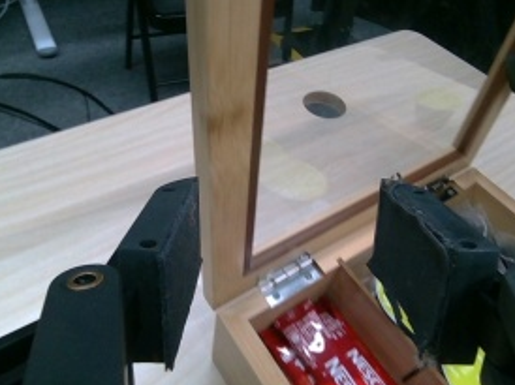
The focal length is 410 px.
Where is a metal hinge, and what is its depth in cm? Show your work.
Position in the image: (284, 280)
Endpoints: (282, 267), (298, 292)
Size in the image = sqrt((298 - 282)^2 + (292 - 267)^2) = 30 px
Actual size: about 1.7 cm
Distance from the camera = focal length * actual size / size in the image = 410 * 1.7 / 30 = 23.2 cm
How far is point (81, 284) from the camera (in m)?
0.07
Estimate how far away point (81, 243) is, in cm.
31.6
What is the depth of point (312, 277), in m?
0.24
